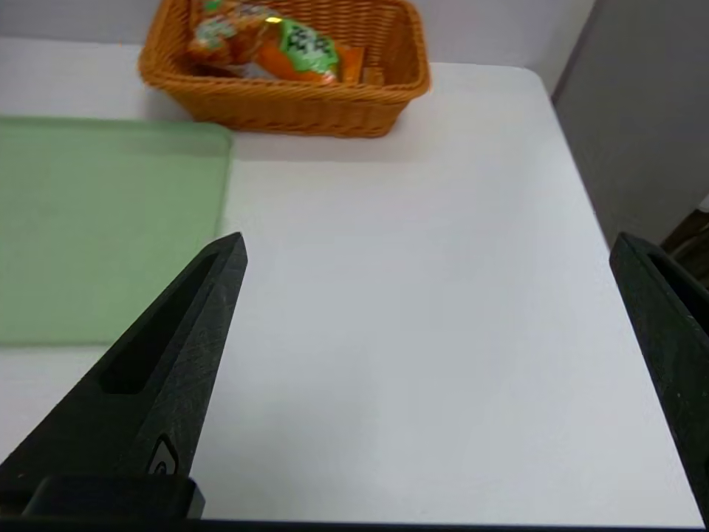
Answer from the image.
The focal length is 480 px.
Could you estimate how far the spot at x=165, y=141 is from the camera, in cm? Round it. About 54 centimetres
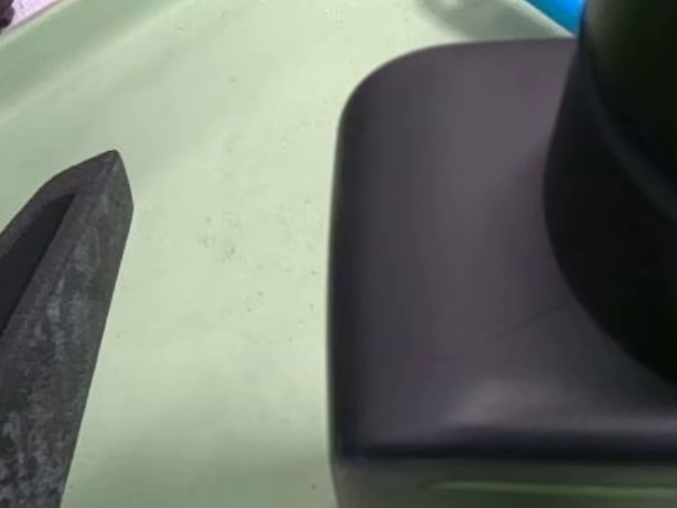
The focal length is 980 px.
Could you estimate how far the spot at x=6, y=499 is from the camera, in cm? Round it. About 9 centimetres
